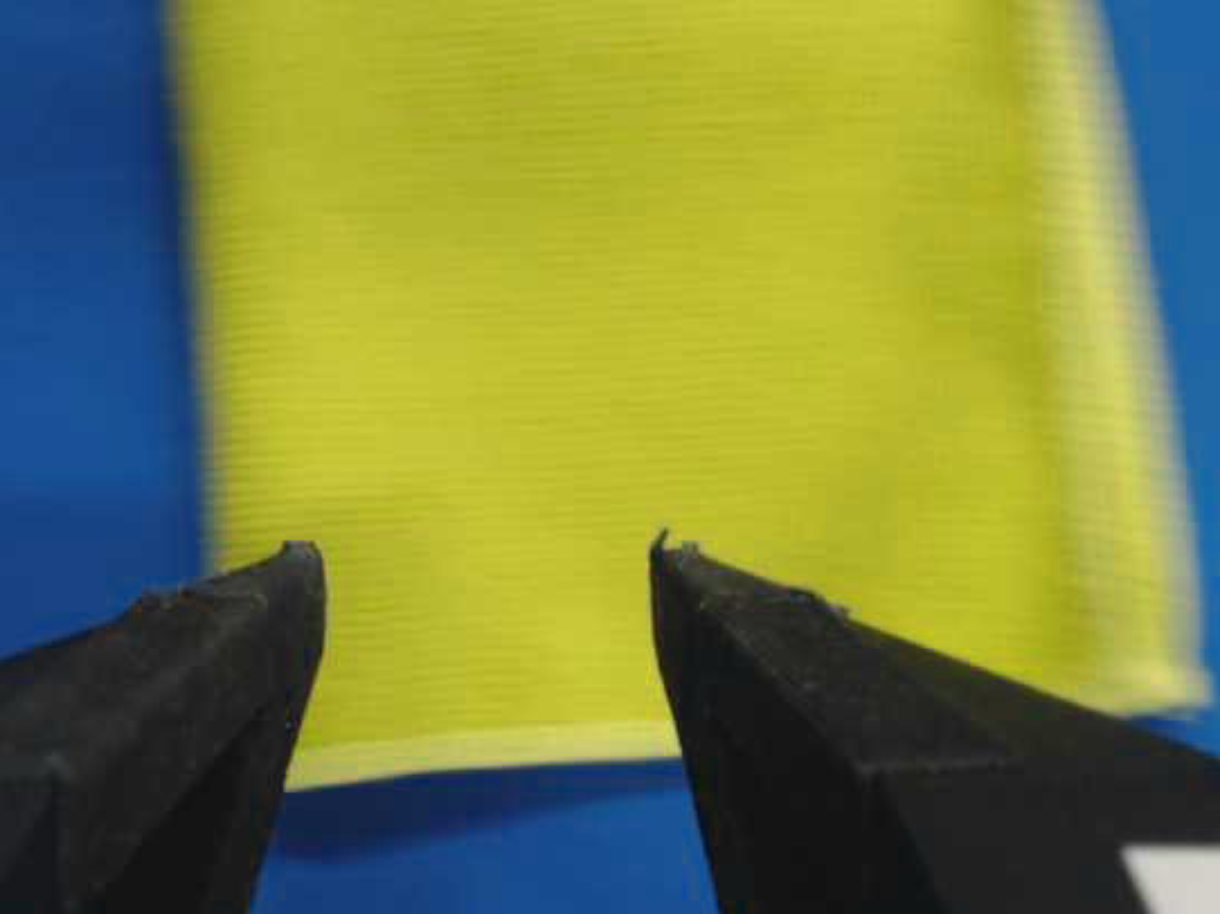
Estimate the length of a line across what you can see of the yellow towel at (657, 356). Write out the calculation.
Actual size: about 13.9 cm
Endpoints: (206, 396), (1148, 313)
Apparent size = sqrt((1148 - 206)^2 + (396 - 313)^2) = 946 px
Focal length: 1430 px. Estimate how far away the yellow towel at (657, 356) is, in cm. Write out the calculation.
Distance = focal length * actual size / apparent size = 1430 * 13.9 / 946 = 21.0 cm
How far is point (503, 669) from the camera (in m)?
0.203
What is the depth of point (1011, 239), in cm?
21.2
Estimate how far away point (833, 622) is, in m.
0.129
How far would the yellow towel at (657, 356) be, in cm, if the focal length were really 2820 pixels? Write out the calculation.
Distance = focal length * actual size / apparent size = 2820 * 13.9 / 946 = 41.4 cm
